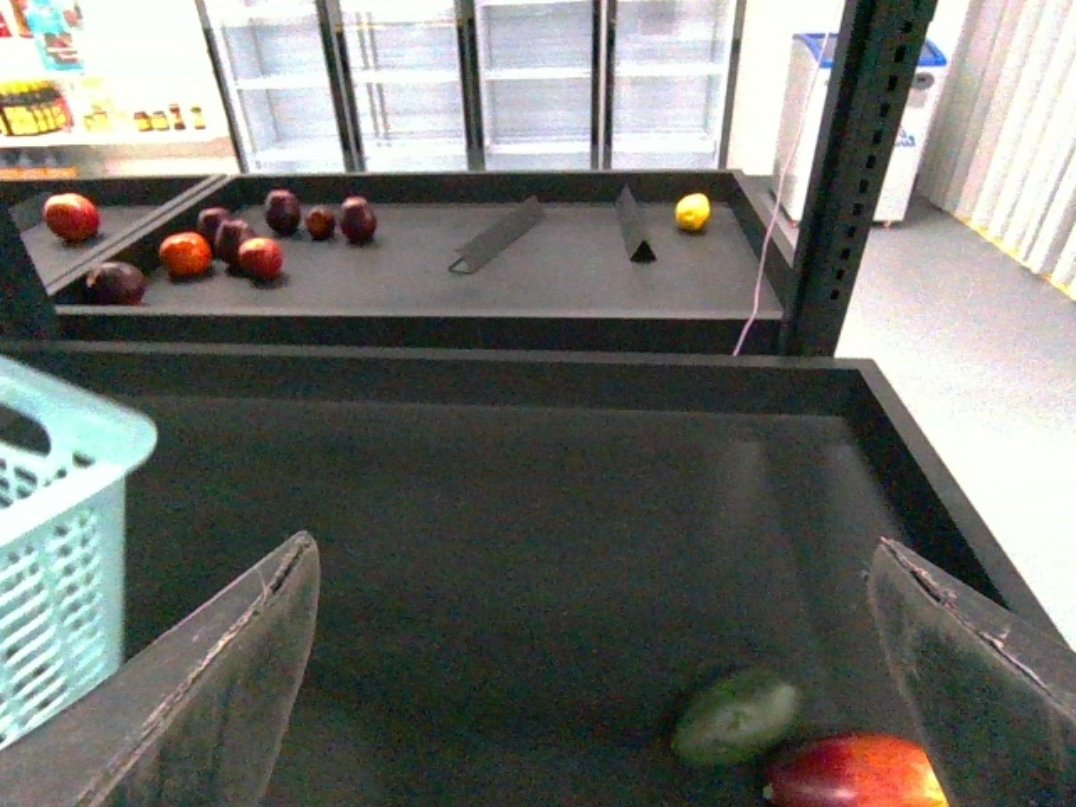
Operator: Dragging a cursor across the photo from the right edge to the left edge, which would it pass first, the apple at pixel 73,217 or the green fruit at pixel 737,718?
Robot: the green fruit
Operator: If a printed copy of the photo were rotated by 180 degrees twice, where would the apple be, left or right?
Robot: left
